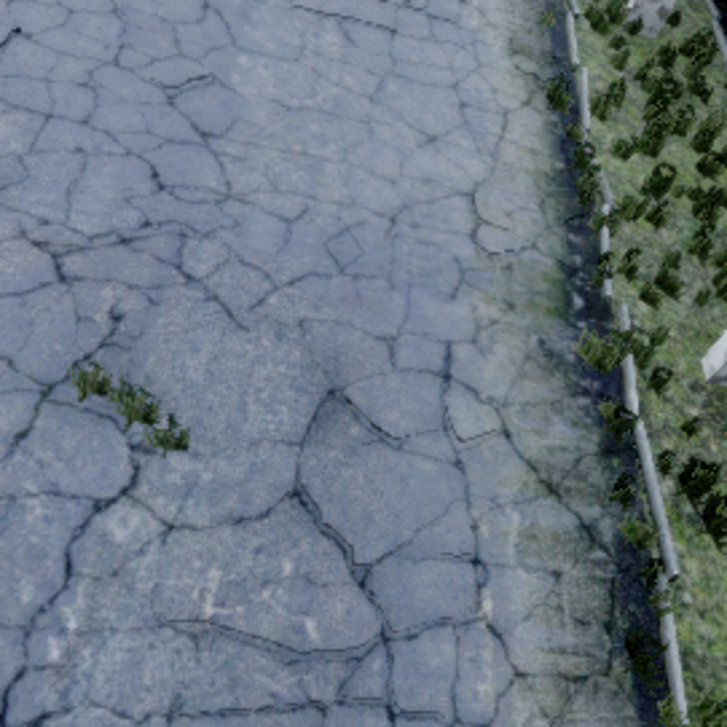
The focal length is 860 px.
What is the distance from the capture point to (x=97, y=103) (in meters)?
8.95

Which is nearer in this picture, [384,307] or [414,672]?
[414,672]

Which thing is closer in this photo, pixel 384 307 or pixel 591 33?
pixel 384 307

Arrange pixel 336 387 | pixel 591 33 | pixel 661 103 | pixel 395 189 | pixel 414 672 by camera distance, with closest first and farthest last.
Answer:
pixel 414 672
pixel 336 387
pixel 395 189
pixel 661 103
pixel 591 33

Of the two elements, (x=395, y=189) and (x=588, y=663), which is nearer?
(x=588, y=663)

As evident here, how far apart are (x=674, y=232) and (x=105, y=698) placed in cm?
773

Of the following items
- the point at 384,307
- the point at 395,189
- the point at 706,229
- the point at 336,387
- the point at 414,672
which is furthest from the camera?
the point at 706,229

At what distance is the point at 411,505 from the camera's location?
712 cm

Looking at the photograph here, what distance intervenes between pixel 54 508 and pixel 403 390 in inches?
112

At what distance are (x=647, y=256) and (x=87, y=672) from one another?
7.00m

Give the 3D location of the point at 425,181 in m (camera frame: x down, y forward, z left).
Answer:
(-2.09, 9.48, -0.73)

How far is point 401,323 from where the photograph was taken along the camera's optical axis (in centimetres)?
820

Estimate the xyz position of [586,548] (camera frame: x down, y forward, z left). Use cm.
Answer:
(152, 725, -191)

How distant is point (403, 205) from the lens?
30.1 feet

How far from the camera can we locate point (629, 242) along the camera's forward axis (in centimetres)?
973

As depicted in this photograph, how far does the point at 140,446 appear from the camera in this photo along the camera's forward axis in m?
6.92

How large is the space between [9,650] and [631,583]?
14.9 feet

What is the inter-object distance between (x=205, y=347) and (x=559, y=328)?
3512 millimetres

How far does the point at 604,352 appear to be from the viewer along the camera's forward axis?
8.30 metres

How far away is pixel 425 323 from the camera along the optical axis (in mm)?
8271

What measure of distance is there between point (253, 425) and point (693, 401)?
443 cm

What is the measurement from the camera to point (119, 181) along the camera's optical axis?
8.41 metres

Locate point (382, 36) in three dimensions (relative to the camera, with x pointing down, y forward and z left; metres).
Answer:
(-4.34, 10.96, -0.28)
